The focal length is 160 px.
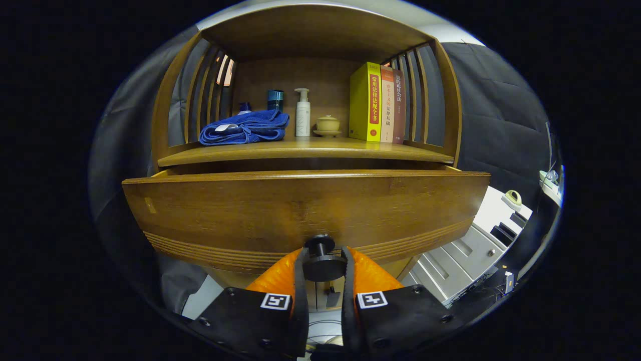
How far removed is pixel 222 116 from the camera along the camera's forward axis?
40.2 cm

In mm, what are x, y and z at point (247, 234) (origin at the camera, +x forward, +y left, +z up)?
(132, 70, -50)

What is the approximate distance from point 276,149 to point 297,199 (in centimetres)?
10.5

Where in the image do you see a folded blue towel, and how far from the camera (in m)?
[245,128], 0.260 m

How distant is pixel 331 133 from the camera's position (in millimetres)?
464

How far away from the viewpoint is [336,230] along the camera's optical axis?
145mm

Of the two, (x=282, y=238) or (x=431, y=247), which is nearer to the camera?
(x=282, y=238)

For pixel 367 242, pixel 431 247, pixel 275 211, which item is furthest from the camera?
pixel 431 247

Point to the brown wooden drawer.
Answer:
[305, 210]

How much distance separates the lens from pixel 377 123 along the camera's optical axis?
38.2 centimetres

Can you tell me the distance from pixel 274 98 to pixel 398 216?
1.638 ft

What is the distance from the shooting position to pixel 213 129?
10.20 inches

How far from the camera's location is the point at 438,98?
715 mm

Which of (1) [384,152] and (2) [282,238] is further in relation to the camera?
(1) [384,152]

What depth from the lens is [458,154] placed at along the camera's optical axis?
23.4 centimetres

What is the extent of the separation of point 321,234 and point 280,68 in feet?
2.020

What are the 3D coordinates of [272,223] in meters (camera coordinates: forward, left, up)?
(0.131, 0.044, -0.035)

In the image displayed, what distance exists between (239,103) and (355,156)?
50.4 cm

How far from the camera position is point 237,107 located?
1.479ft

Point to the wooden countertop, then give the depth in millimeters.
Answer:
[300, 150], 200 millimeters
